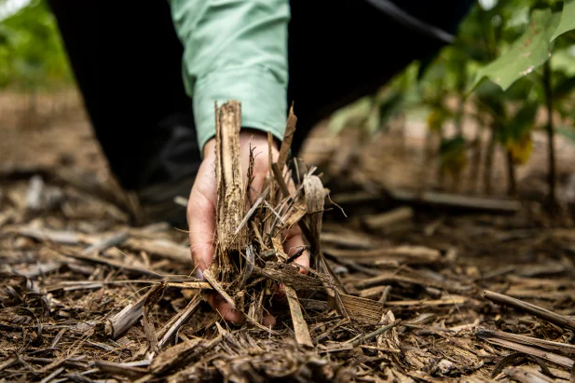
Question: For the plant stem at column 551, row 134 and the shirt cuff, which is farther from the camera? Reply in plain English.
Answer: The plant stem is more distant.

